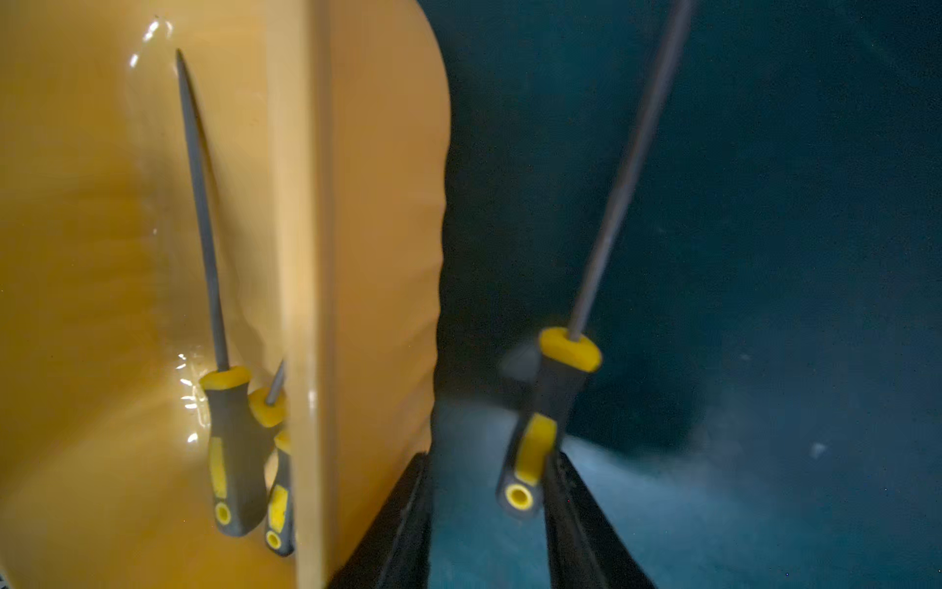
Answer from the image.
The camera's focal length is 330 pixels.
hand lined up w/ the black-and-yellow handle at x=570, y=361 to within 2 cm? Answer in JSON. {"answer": false}
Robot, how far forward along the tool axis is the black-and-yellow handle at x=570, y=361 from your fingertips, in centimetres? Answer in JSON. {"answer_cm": 1.2}
